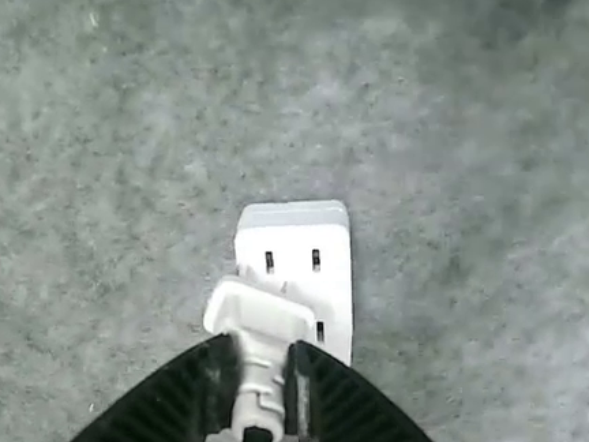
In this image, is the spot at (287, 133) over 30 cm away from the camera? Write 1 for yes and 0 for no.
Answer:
0
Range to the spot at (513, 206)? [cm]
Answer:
17.0 cm.
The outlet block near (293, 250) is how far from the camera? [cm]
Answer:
15.4 cm.
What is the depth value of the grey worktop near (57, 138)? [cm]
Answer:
16.6 cm.
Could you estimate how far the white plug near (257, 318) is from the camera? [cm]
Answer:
14.6 cm.
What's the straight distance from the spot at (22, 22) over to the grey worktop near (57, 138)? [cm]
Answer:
2.9 cm.
